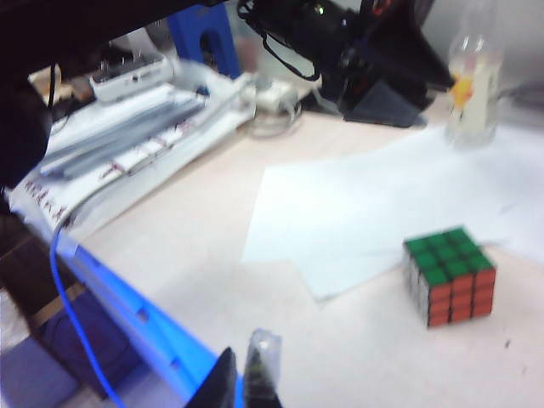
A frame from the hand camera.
Input: distance from camera to the cube near <450, 275>? Roughly is fine.
Output: 32 centimeters.
Input: What distance separates pixel <93, 19> from the camera? Roughly is fine.
Output: 32 centimeters.
Input: Can you tell how much farther the camera is from pixel <4, 256> than from pixel <422, 352>? Roughly is fine.
Output: 87 centimeters.
Input: From the camera's point of view, which is nearer: pixel <166, 222> or pixel <144, 341>?
Output: Pixel <166, 222>.
Input: How far are the cube near <450, 275> and pixel <144, 341> from each other? Roughly is fine.
Output: 82 centimeters.
Input: If you measured straight from pixel <55, 197> to pixel <4, 256> with a ruler, what would you get? Roughly is fine.
Output: 72 centimeters.
Input: What is the depth value of pixel <513, 147>? Roughly is fine.
Output: 53 centimeters.
Input: Tell me if pixel <55, 197> is beyond 33 centimeters from the camera. Reply YES or NO.
Output: YES.
